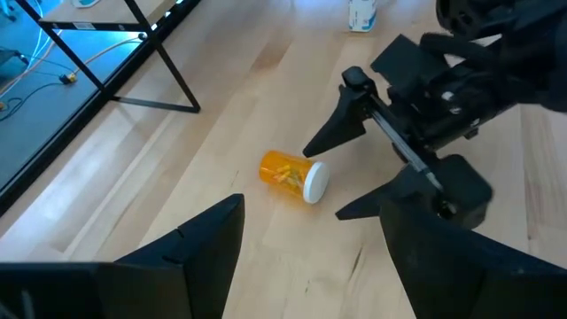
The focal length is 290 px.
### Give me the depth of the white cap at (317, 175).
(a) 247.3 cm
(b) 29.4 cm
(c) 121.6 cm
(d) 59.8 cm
(b)

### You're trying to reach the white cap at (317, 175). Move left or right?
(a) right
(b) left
(a)

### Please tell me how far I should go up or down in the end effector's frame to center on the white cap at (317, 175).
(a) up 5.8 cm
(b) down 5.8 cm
(b)

